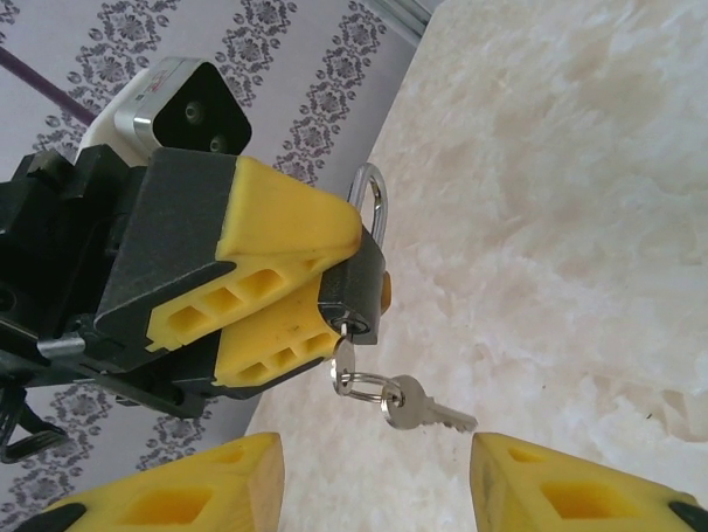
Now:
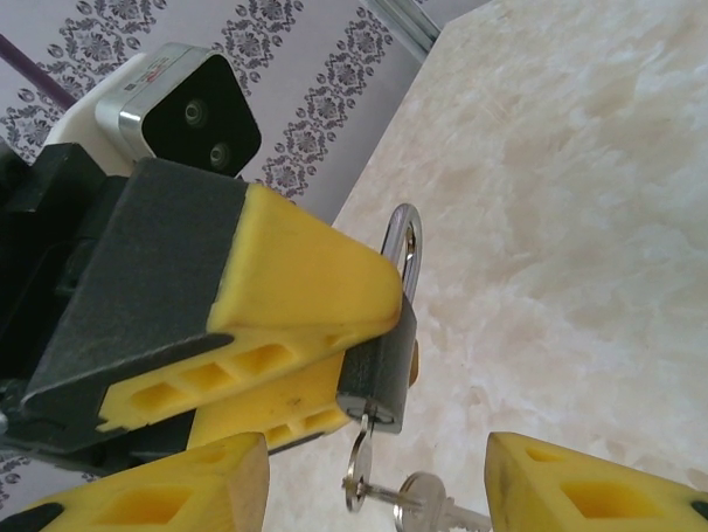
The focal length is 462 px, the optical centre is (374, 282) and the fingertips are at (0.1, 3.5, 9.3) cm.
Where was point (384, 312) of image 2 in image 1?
[347, 240]
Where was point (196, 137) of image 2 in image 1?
[197, 132]
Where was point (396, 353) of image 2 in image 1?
[362, 274]
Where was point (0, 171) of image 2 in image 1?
[53, 171]
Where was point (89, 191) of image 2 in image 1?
[118, 180]
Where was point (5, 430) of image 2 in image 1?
[83, 349]
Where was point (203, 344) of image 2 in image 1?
[215, 270]
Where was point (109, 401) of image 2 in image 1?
[153, 323]
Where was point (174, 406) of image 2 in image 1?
[201, 328]
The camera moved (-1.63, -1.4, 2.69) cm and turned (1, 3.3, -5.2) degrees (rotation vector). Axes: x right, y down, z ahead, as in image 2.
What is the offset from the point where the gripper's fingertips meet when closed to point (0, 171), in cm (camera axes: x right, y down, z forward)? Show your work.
Match in image 1: (53, 171)
Lens distortion: small
With the camera's turn undone = (53, 171) rotated by (-1, -3.3, 5.2) degrees = (25, 144)
Disparity in y = 144 - 171 = -27 px
Pixels from centre = 144 - 282 = -138 px
Depth = (focal length * move down - pixels from centre * move ahead) / disparity = (462 * (-1.4) - (-138) * 2.69) / (-27) = (-646.8 - (-371.22)) / (-27) = -275.58 / (-27) = 10.2 cm
Right of the camera ~ -8.4 cm
Down from the camera ~ -2.5 cm
Offset = (right, down, depth) - fingertips = (-8.4, -2.5, 10.2) - (0.1, 3.5, 9.3) = (-8.5, -6.0, 0.9) cm
Between the fingers? no
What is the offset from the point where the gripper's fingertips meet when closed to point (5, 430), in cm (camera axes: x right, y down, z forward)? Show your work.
Match in image 1: (83, 349)
Lens distortion: small
With the camera's turn undone = (83, 349) rotated by (-1, -3.3, 5.2) degrees = (38, 331)
Disparity in y = 331 - 430 = -99 px
Pixels from centre = 331 - 282 = 49 px
Depth = (focal length * move down - pixels from centre * move ahead) / disparity = (462 * (-1.4) - 49 * 2.69) / (-99) = (-646.8 - 131.81) / (-99) = -778.61 / (-99) = 7.9 cm
Right of the camera = (x - centre x) * depth / focal length = (5 - 374) * 7.9 / 462 = -6.3 cm
Down from the camera = (y - centre y) * depth / focal length = (430 - 282) * 7.9 / 462 = 2.5 cm
Offset = (right, down, depth) - fingertips = (-6.3, 2.5, 7.9) - (0.1, 3.5, 9.3) = (-6.4, -1.0, -1.4) cm
Between the fingers? no
